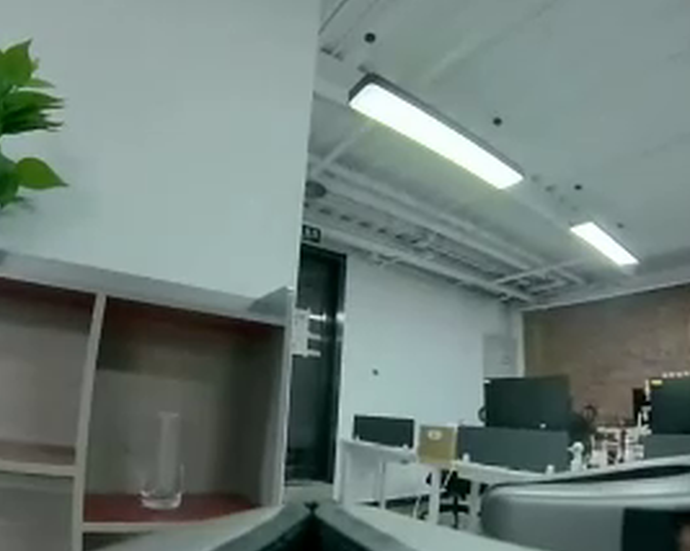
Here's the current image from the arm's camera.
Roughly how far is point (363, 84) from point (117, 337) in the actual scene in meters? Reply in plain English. Measured point to point, point (363, 84) and point (117, 337) are 1.51 m apart.
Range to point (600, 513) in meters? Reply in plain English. In camera coordinates, point (600, 513) has a depth of 0.09 m.
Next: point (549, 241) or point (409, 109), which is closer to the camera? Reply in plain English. Of point (549, 241) and point (409, 109), the one in front from the camera's view is point (409, 109).
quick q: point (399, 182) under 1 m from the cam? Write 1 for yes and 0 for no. 0
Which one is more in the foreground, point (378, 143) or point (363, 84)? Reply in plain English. From the camera's viewpoint, the closer of point (378, 143) and point (363, 84) is point (363, 84).
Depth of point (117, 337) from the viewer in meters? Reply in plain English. From where the picture was taken, point (117, 337) is about 0.51 m away.
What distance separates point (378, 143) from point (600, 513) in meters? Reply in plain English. The real-world distance between point (378, 143) and point (600, 513) is approximately 2.74 m.
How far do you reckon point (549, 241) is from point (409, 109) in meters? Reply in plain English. The direct distance between point (549, 241) and point (409, 109) works out to 2.89 m.
